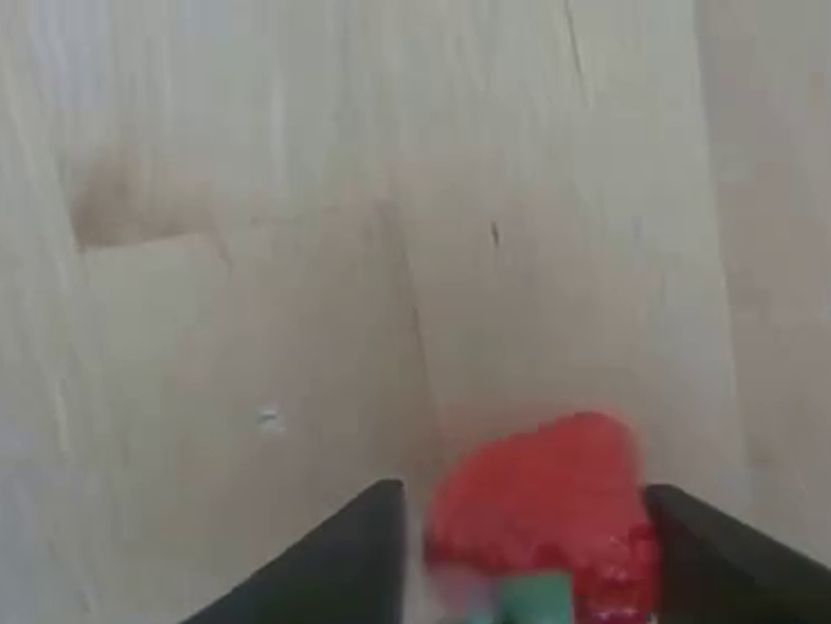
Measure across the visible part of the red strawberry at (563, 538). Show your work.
Physical size: about 3.0 cm
Edge pixels: (430, 569), (650, 518)
Apparent size = sqrt((650 - 430)^2 + (569 - 518)^2) = 226 px
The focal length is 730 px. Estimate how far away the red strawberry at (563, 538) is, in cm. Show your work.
Distance from the camera = focal length * physical size / apparent size = 730 * 3.0 / 226 = 9.7 cm
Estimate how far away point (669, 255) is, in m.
0.11
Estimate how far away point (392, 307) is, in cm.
11.4
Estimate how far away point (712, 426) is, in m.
0.12
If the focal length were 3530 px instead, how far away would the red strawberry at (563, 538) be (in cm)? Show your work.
Distance from the camera = focal length * physical size / apparent size = 3530 * 3.0 / 226 = 46.9 cm
